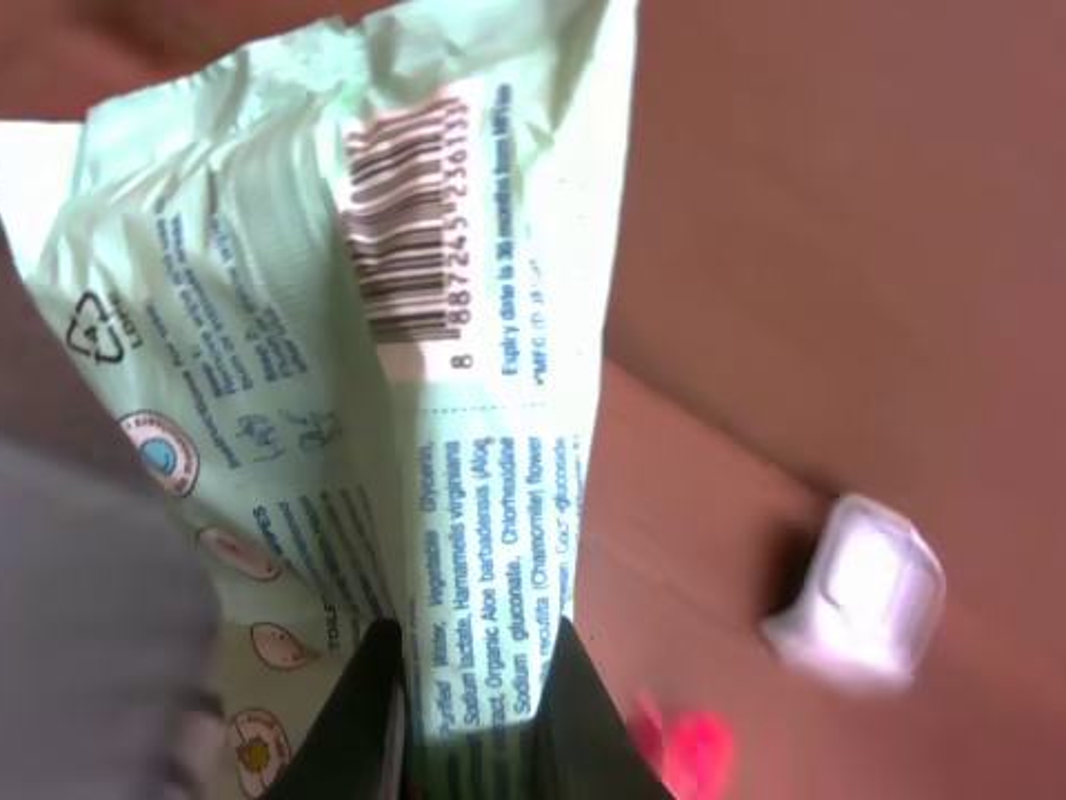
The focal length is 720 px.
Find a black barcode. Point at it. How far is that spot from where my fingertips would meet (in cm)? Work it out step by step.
Where the fingertips would meet: pixel (445, 658), depth ≈ 9.5 cm
Black barcode: pixel (396, 207), depth ≈ 7.0 cm
Forward = object depth − fingertip depth = 7.0 − 9.5 = -2.5 cm
Right of the fingertips ≈ -0.5 cm
Down from the fingertips ≈ -5.3 cm
Total distance = √(forward² + right² + down²) = √((-2.5)² + (-0.5)² + (-5.3)²) = 5.9 cm
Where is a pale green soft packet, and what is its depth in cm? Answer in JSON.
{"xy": [194, 198], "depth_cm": 8.4}
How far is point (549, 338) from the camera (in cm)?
6.9
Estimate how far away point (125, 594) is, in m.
0.44
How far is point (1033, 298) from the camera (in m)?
0.45
